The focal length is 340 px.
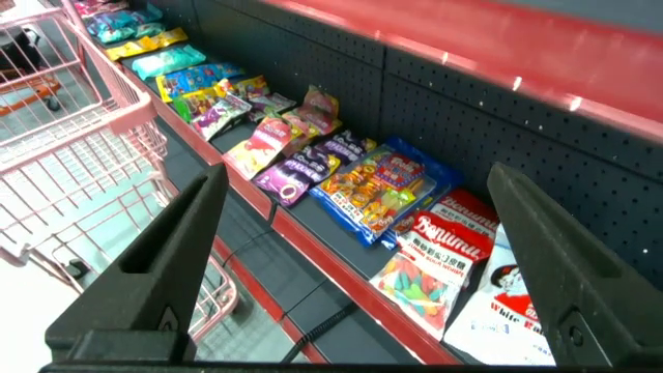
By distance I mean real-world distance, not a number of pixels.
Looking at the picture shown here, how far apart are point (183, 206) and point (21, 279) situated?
5.070 feet

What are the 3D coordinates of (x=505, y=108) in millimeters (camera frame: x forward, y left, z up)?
(538, -271, 127)

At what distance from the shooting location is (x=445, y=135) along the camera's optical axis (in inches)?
25.56

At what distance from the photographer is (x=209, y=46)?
1187 mm

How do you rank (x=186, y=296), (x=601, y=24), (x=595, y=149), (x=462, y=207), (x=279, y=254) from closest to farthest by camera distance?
(x=186, y=296), (x=601, y=24), (x=595, y=149), (x=462, y=207), (x=279, y=254)

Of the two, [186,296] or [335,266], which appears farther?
[335,266]

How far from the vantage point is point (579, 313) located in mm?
80

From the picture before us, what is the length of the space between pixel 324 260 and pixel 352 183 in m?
0.152

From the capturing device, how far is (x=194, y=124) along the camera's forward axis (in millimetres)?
836

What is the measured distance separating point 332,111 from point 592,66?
696 millimetres

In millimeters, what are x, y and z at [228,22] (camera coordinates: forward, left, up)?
(1018, 314, 501)

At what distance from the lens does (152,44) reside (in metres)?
1.190

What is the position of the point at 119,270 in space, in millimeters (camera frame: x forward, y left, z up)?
(79, 50, -19)

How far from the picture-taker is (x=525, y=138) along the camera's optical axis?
21.17 inches

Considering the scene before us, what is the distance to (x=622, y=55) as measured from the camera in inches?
6.50

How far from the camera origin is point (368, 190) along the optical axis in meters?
0.624

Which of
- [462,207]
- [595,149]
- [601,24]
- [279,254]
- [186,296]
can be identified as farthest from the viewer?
[279,254]

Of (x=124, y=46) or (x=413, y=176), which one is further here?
(x=124, y=46)

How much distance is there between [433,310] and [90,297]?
479 mm

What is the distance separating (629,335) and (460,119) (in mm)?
589

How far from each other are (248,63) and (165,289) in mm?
1080

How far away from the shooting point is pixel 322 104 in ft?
2.824

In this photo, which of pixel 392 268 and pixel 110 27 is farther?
pixel 110 27
